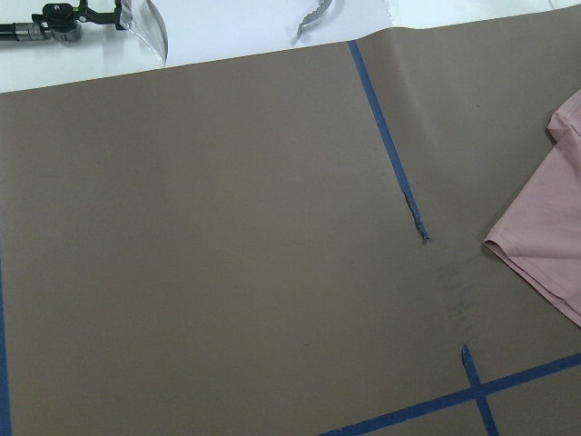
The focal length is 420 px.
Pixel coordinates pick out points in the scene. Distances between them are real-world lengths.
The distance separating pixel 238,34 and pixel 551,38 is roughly 417 mm.
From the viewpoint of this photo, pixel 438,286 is 419 mm away.
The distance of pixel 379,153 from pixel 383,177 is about 28 mm.
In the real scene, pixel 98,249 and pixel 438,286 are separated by 331 mm, point to point.
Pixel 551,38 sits 535 mm from the camera.
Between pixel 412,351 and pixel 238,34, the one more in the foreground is pixel 412,351.
